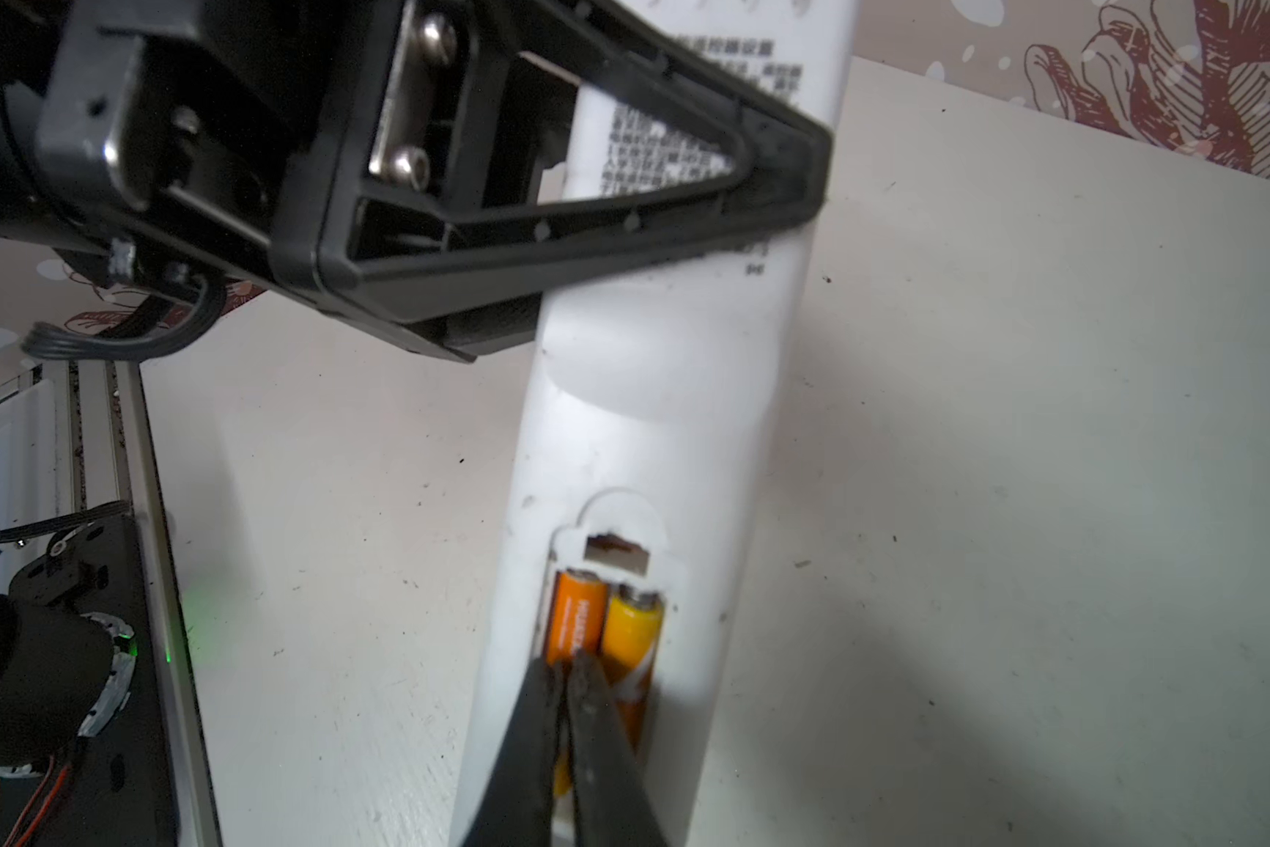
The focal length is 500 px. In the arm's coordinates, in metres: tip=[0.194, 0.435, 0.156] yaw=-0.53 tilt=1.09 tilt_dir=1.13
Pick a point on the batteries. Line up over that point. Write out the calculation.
Batteries: pixel (578, 614)
Going straight down, the gripper lands at: (619, 732)
Gap right in the image ≈ 0.006 m (as if seen from straight overhead; perspective puts the point's pixel left of the landing spot)
Gap up in the image ≈ 0.008 m
Image right, in the arm's axes = (cos(yaw), sin(yaw)) = (cos(-0.53), sin(-0.53)) = (0.863, -0.506)
Image up, in the arm's axes = (-sin(yaw), cos(yaw)) = (0.506, 0.863)
Move = gap right * image right + gap up * image up = 0.006 * (0.863, -0.506) + 0.008 * (0.506, 0.863) = (0.009, 0.004) m
New position = tip + move = (0.194, 0.435) + (0.009, 0.004) = (0.203, 0.439) m
Length of the move = sqrt(0.009^2 + 0.004^2) = 0.010 m
Lined up before moving (within 0.02 m)? 0.010 < 0.02, so yes
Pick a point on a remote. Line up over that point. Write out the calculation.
Remote: pixel (655, 393)
Going straight down, the gripper lands at: (619, 732)
Gap right in the image ≈ 0.023 m
Gap up in the image ≈ 0.038 m
Image right, in the arm's axes = (cos(yaw), sin(yaw)) = (cos(-0.53), sin(-0.53)) = (0.863, -0.506)
Image up, in the arm's axes = (-sin(yaw), cos(yaw)) = (0.506, 0.863)
Move = gap right * image right + gap up * image up = 0.023 * (0.863, -0.506) + 0.038 * (0.506, 0.863) = (0.039, 0.021) m
New position = tip + move = (0.194, 0.435) + (0.039, 0.021) = (0.233, 0.456) m
Length of the move = sqrt(0.039^2 + 0.021^2) = 0.044 m
Lined up before moving (within 0.02 m)? 0.044 >= 0.02, so no
